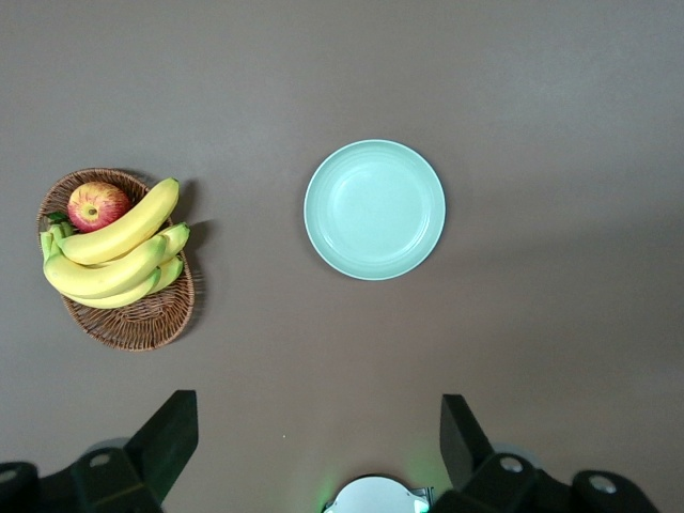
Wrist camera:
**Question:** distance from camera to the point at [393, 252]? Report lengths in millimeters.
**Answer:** ~618 mm

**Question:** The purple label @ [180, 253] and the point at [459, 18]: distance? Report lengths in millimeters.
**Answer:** Not in the image

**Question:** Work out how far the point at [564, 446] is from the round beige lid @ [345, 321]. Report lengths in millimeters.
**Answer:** Not found

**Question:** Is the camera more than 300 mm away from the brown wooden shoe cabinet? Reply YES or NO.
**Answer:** Not in the image

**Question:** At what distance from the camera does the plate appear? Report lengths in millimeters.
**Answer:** ~607 mm

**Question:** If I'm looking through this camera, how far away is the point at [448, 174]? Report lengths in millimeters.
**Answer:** ~597 mm

